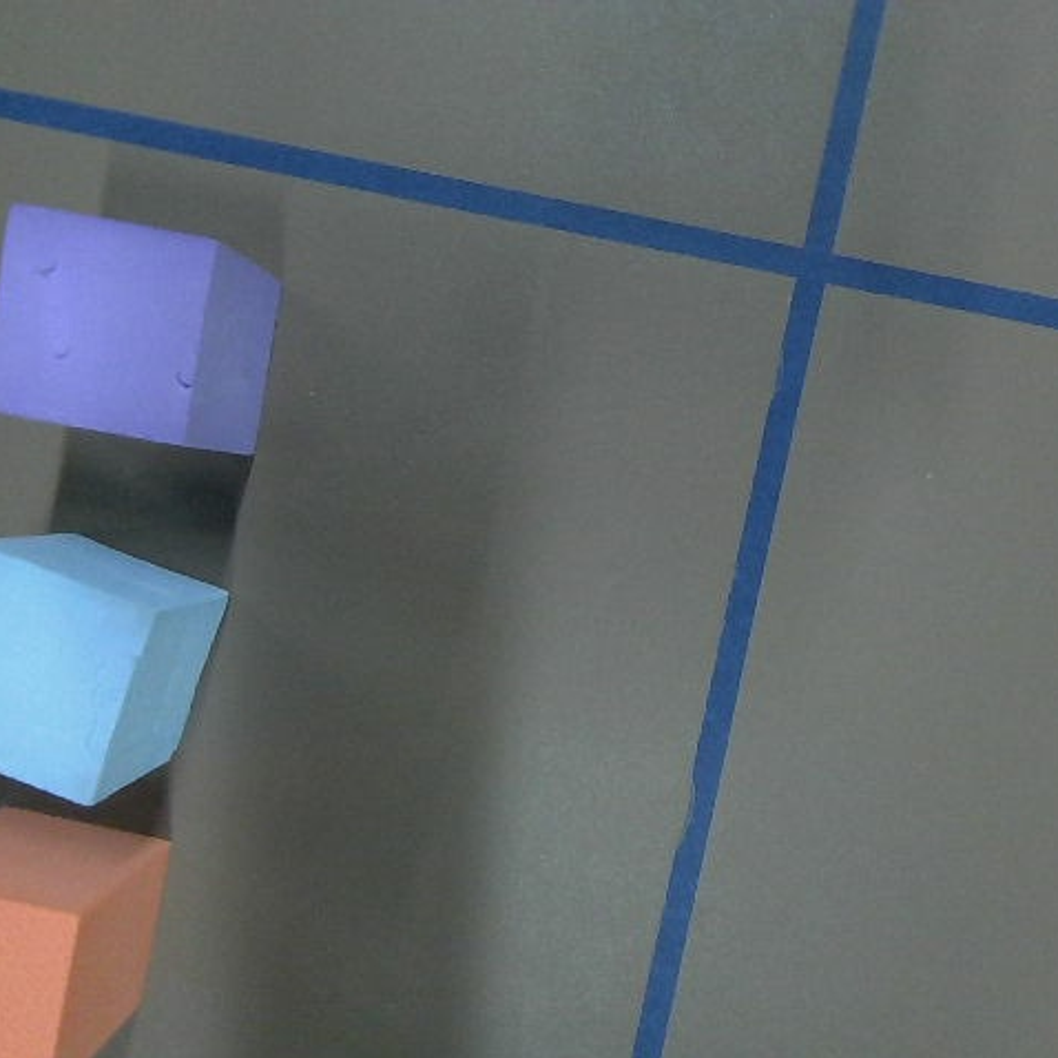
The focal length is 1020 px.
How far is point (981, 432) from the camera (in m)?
0.350
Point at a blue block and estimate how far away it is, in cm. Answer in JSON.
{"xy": [65, 669], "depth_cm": 28.6}
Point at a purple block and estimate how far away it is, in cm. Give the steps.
Pixel: (129, 330)
Opposite edges: (114, 431), (150, 229)
Span in the image = √((150 - 114)² + (431 - 229)²) = 205 px
Real span ≈ 5.8 cm
Depth = focal length · real span / span in the image = 1020 · 5.8 / 205 = 28.9 cm
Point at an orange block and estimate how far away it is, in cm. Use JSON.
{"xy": [21, 919], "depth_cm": 28.2}
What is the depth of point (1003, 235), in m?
0.348
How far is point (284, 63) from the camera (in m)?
0.348
